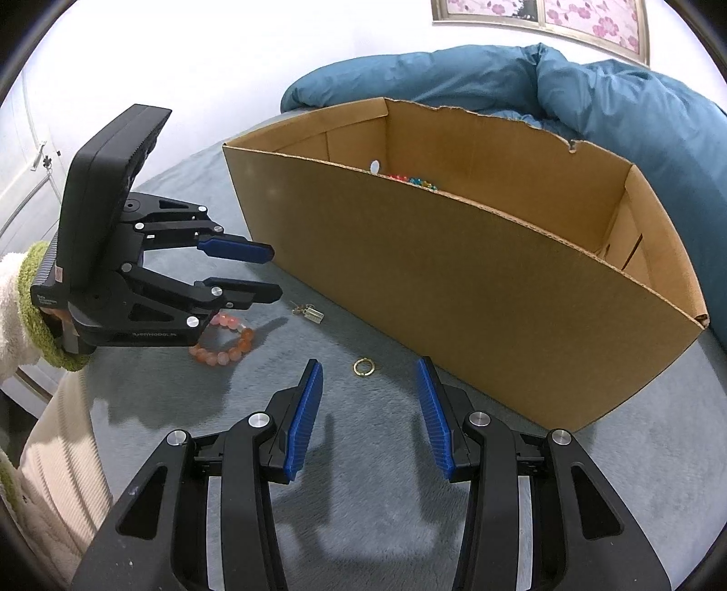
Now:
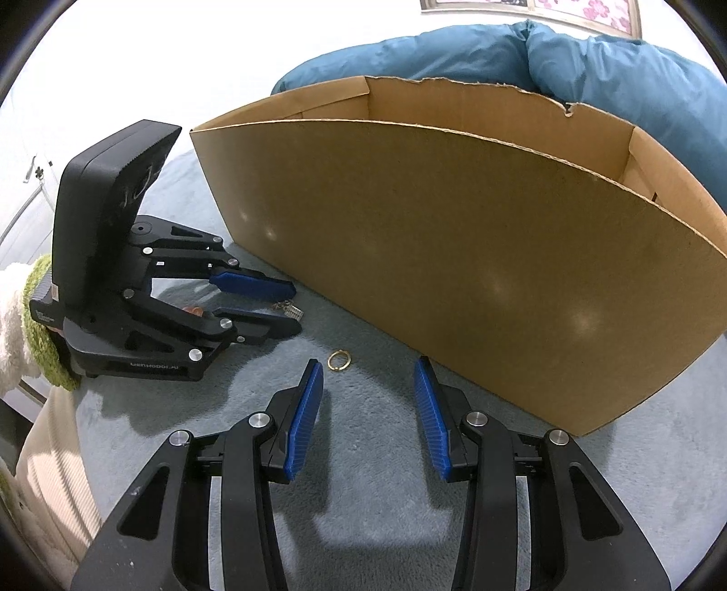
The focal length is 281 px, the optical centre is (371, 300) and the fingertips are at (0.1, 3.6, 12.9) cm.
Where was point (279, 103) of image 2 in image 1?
[305, 123]
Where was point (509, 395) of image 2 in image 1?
[504, 399]
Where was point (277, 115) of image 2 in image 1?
[303, 136]
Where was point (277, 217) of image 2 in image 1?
[299, 234]
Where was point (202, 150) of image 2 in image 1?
[233, 164]
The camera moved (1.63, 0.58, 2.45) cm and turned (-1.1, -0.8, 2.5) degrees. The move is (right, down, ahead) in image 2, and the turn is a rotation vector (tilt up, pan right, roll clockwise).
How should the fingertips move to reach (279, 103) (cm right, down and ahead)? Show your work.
Same point in image 1: (305, 123)
Lens distortion: too large to triangulate
Depth by eye ≈ 19.7 cm
Right of the camera ≈ -8.2 cm
Down from the camera ≈ -17.7 cm
Offset = (right, down, depth) - fingertips = (-8.2, -17.7, 19.7) - (0.1, 3.6, 12.9) = (-8.3, -21.3, 6.8) cm
Would closing now pinch that exact spot? no
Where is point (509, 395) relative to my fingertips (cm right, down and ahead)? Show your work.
Same point in image 1: (504, 399)
Lens distortion: too large to triangulate
Depth by eye ≈ 11.4 cm
Right of the camera ≈ 6.4 cm
Down from the camera ≈ 4.4 cm
Offset = (right, down, depth) - fingertips = (6.4, 4.4, 11.4) - (0.1, 3.6, 12.9) = (6.3, 0.8, -1.5) cm
Would closing now pinch that exact spot? no
